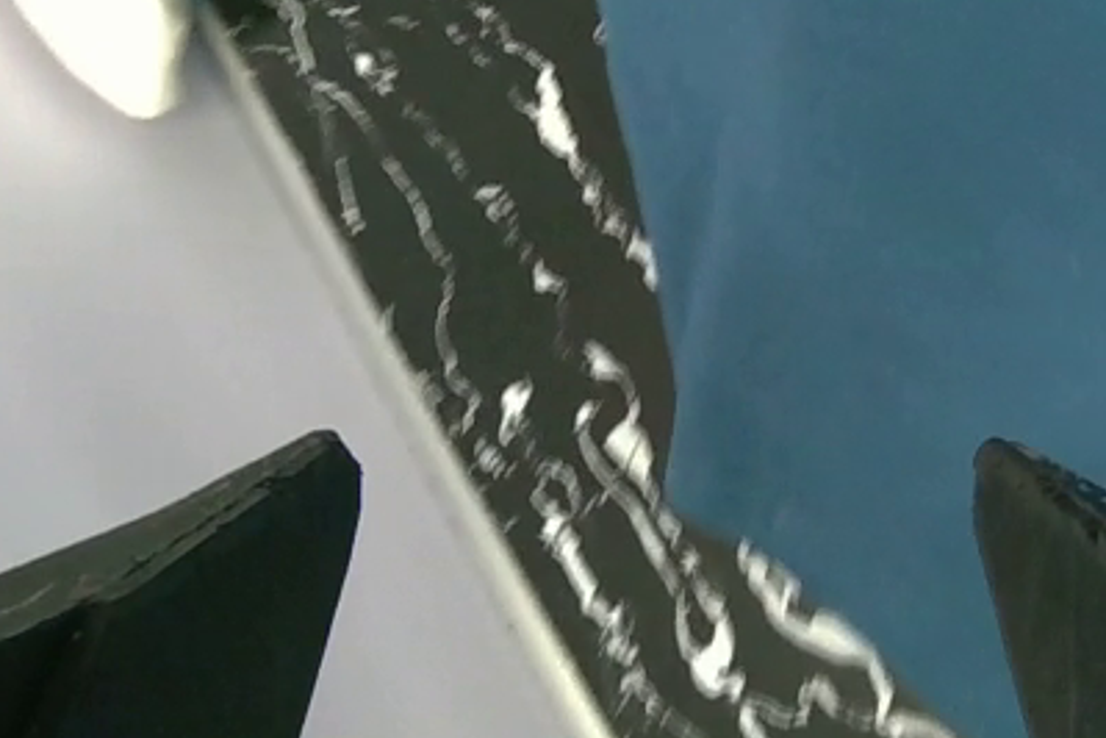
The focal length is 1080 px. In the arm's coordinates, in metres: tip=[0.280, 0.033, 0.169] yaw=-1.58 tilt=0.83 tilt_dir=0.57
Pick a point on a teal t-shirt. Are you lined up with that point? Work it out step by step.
Teal t-shirt: pixel (1082, 9)
Going straight down, the gripper lands at: (981, 294)
Error right in the picture ~ 0.020 m
Error up in the picture ~ 0.072 m
Picture right, in the arm's axes = (cos(yaw), sin(yaw)) = (cos(-1.58), sin(-1.58)) = (-0.009, -1.000)
Picture up, in the arm's axes = (-sin(yaw), cos(yaw)) = (1.000, -0.009)
Move = error right * picture right + error up * picture up = 0.020 * (-0.009, -1.000) + 0.072 * (1.000, -0.009) = (0.072, -0.021) m
Target = tip + move = (0.280, 0.033) + (0.072, -0.021) = (0.352, 0.012) m
Distance to move = sqrt(0.072**2 + (-0.021)**2) = 0.075 m
Lined up (within 0.02 m)? 0.075 >= 0.02, so no
